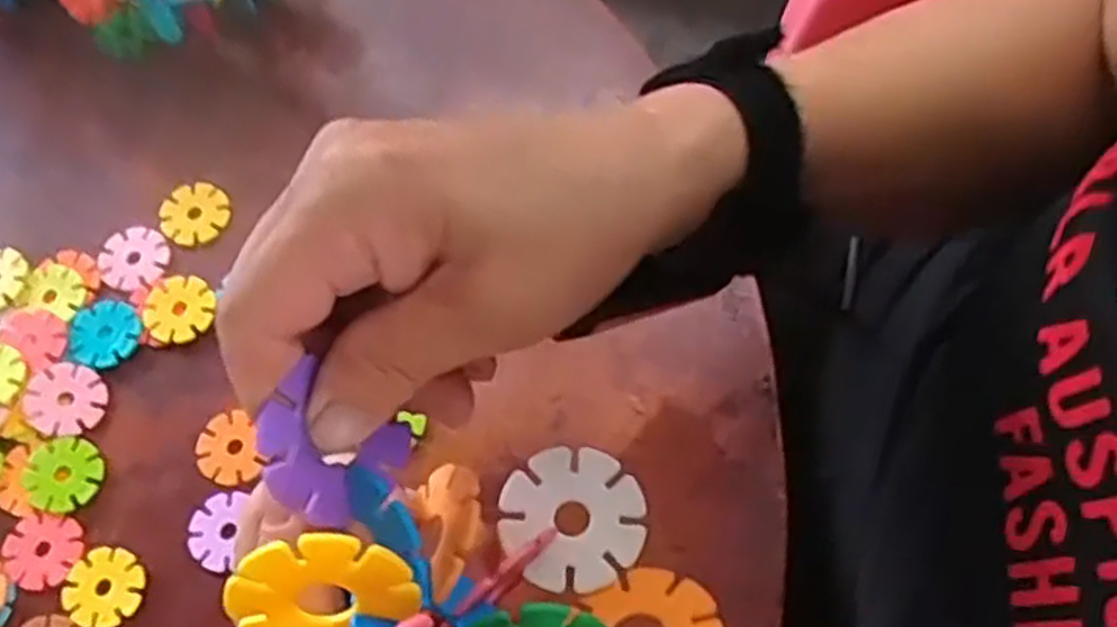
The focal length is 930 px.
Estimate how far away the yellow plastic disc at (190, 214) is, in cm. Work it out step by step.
Edge pixels: (158, 214), (232, 214)
Physical span ≈ 3.4 cm
Span in the image = 232 - 158 = 74 px
Distance = focal length · physical span / span in the image = 930 · 3.4 / 74 = 42.7 cm
